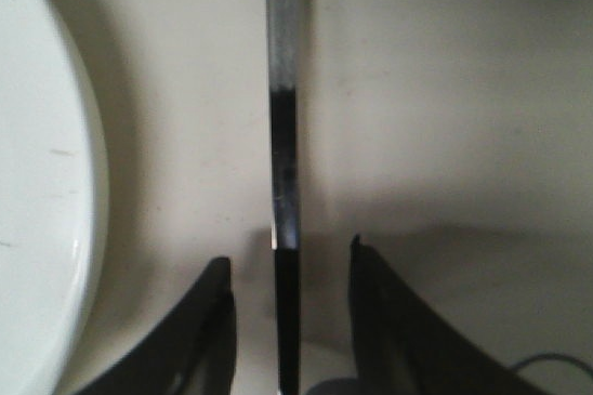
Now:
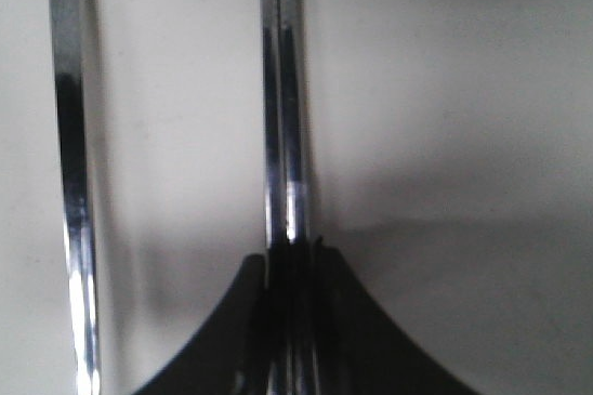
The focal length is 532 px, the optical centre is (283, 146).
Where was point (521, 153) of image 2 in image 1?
out of view
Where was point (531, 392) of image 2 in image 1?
out of view
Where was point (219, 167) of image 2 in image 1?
[427, 126]
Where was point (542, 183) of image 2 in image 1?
out of view
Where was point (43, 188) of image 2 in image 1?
[236, 145]
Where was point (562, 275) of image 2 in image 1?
out of view
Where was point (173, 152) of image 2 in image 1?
[377, 109]
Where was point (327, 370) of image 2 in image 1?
on the gripper
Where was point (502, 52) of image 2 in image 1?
out of view
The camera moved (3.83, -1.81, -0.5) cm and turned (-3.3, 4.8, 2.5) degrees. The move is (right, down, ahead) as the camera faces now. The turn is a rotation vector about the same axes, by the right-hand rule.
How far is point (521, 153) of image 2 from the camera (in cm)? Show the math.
Same point in image 1: out of view, so can't triangulate
Depth by eye ≈ 11.9 cm
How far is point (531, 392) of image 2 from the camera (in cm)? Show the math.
Same point in image 1: out of view, so can't triangulate
Depth by eye ≈ 12.1 cm
